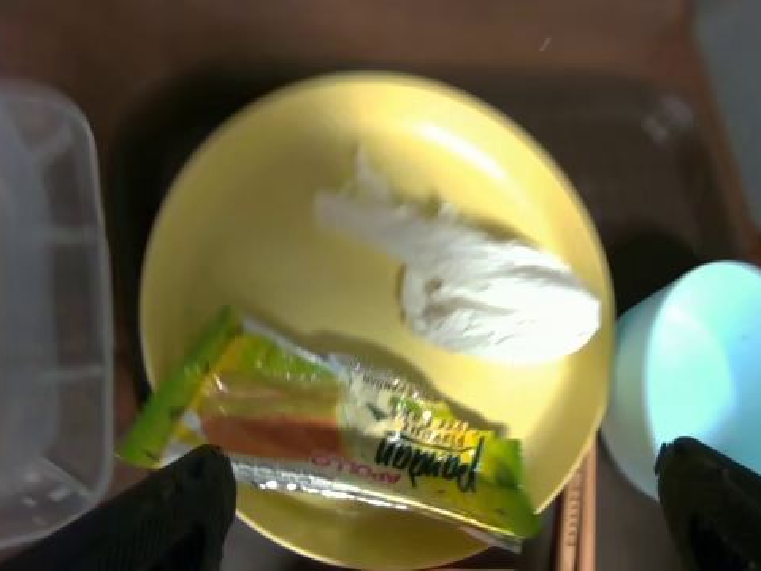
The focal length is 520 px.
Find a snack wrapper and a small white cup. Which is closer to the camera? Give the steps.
Snack wrapper: at (327, 427), depth ≈ 17.6 cm
Small white cup: at (720, 362), depth ≈ 27.1 cm
Depths: 17.6 < 27.1
Closer to the camera: snack wrapper
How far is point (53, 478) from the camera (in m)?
0.152
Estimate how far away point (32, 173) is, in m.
0.163
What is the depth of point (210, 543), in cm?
8.7
